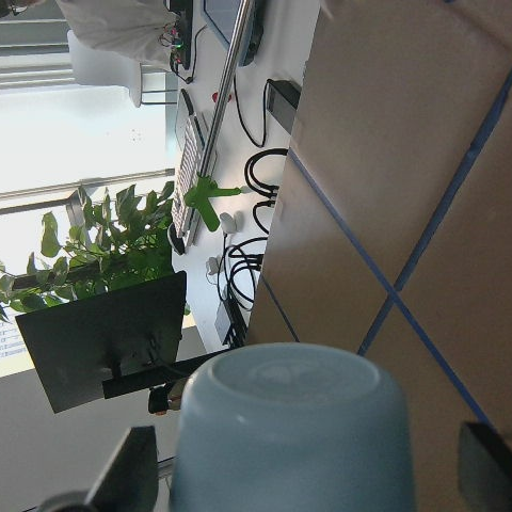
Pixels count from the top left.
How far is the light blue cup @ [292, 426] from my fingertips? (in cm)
around 5.2 cm
